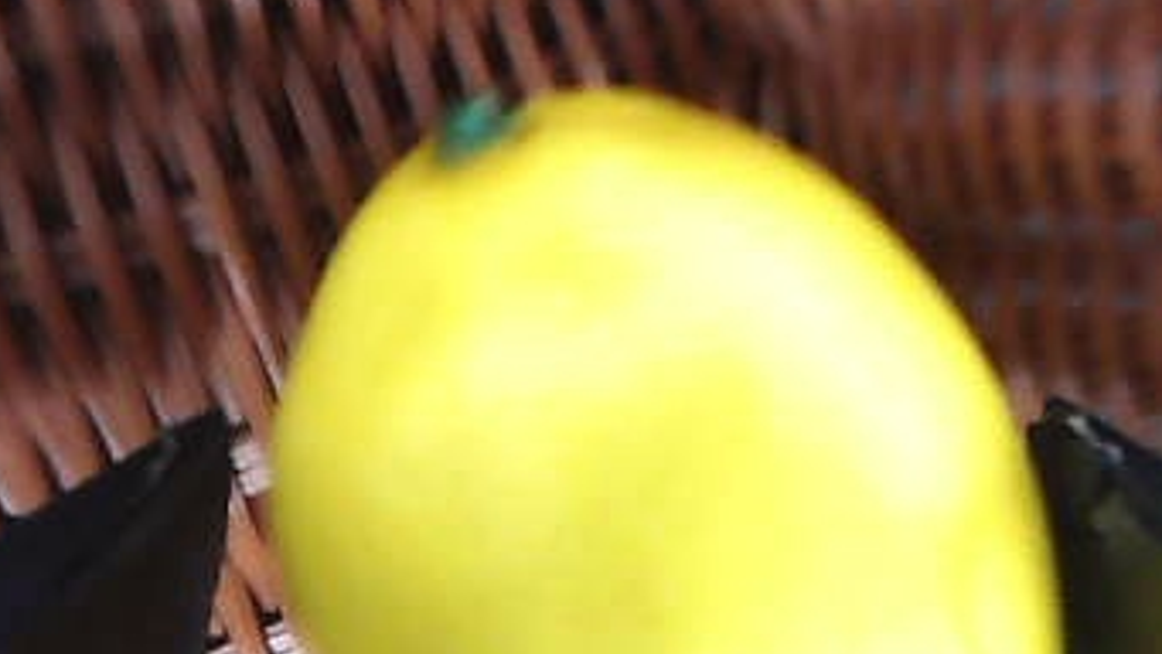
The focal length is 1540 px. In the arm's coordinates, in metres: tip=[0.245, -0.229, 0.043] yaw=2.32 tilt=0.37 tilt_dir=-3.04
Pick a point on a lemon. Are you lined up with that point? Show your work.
Lemon: pixel (662, 533)
Spot straight below the gripper: (634, 457)
Gap right in the picture ≈ -0.004 m
Gap up in the picture ≈ 0.003 m
Picture right, in the arm's axes = (cos(yaw), sin(yaw)) = (cos(2.32), sin(2.32)) = (-0.681, 0.732)
Picture up, in the arm's axes = (-sin(yaw), cos(yaw)) = (-0.732, -0.681)
Move = gap right × picture right + gap up × picture up = -0.004 × (-0.681, 0.732) + 0.003 × (-0.732, -0.681) = (0.001, -0.005) m
Target = tip + move = (0.245, -0.229) + (0.001, -0.005) = (0.246, -0.234) m
Length of the move = √(0.001² + (-0.005)²) = 0.005 m
Lined up (within 0.02 m)? 0.005 < 0.02, so yes
